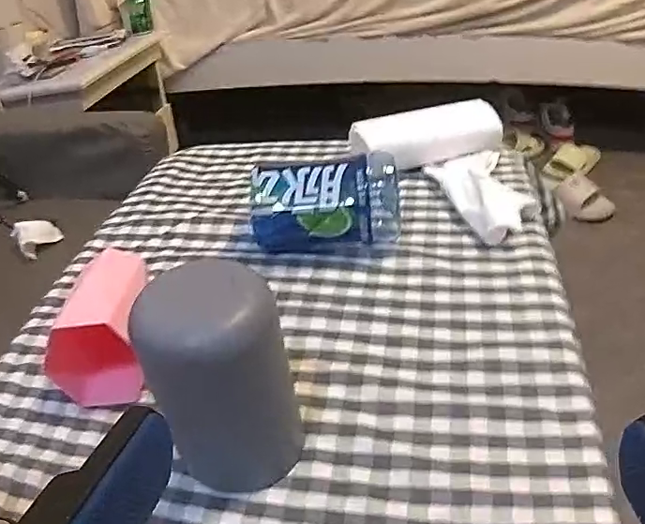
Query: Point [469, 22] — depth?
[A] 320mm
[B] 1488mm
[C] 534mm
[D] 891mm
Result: B
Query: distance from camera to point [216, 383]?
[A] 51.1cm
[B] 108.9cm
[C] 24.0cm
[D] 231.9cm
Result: C
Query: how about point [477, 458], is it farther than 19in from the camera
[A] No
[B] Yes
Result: A
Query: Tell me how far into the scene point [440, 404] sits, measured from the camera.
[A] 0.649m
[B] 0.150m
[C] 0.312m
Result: C
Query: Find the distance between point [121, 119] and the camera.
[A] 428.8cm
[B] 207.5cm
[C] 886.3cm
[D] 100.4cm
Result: D
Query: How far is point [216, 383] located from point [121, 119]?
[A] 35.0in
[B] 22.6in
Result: A
